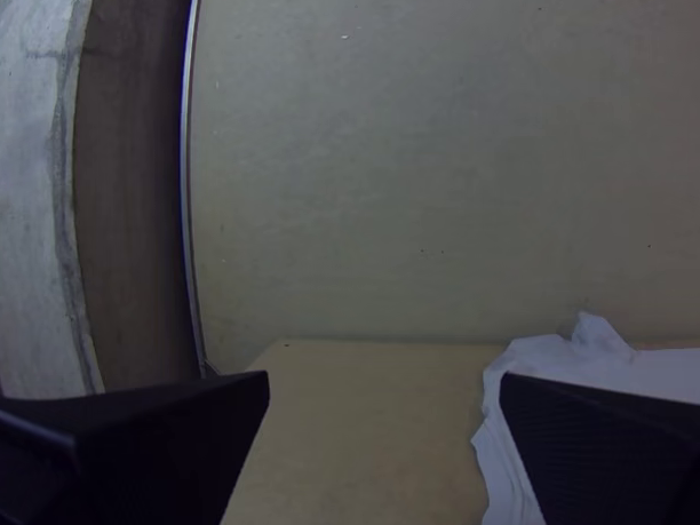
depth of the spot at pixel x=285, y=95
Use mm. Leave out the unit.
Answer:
568
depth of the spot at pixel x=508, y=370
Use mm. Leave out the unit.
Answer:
419
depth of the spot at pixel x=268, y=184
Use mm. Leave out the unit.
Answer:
595
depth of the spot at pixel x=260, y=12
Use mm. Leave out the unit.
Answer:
553
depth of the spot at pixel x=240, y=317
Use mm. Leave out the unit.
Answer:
640
